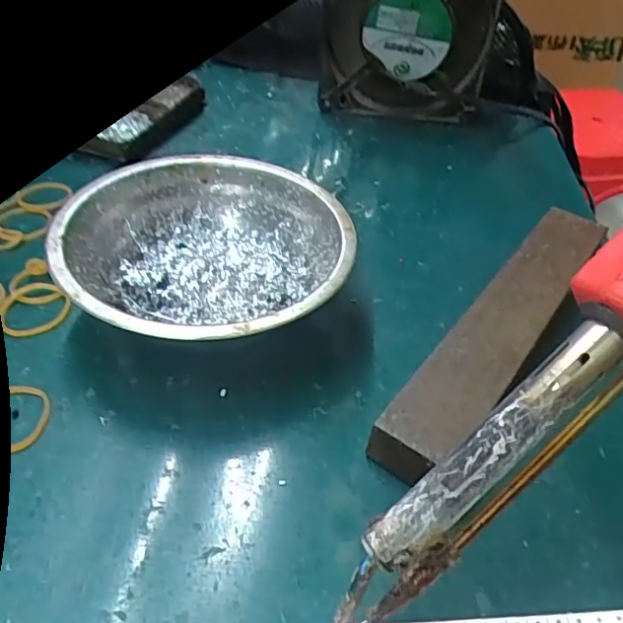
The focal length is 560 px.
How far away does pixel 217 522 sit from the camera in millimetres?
189

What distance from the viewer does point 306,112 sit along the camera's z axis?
41.9cm

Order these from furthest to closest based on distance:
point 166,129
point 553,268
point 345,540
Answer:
point 166,129 > point 553,268 > point 345,540

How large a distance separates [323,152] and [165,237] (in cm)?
14.7

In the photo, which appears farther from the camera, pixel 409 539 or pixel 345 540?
pixel 345 540

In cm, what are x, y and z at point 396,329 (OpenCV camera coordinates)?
(4.0, 0.9, 26.3)

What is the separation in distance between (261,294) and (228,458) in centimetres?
8.1

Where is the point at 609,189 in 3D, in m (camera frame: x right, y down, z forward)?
(0.541, -0.221, 1.021)

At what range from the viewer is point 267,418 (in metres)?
0.221

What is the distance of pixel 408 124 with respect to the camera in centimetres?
42.4

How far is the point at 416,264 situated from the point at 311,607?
18.0 cm

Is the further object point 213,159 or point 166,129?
point 166,129

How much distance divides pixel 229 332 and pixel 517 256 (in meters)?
0.154

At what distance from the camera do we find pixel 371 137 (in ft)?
1.314

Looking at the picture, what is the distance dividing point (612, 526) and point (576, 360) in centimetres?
8.9

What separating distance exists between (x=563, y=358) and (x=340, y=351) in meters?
0.115

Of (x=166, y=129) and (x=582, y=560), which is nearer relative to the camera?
(x=582, y=560)

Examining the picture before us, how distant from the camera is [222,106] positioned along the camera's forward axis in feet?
1.386

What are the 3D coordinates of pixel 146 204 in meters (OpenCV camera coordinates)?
(-0.083, -0.053, 0.281)

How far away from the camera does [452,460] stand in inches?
5.74

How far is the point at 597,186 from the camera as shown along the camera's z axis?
1.001 metres

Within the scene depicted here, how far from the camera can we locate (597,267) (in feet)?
0.478

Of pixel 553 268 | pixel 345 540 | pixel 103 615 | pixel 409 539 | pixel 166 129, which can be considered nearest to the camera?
pixel 409 539
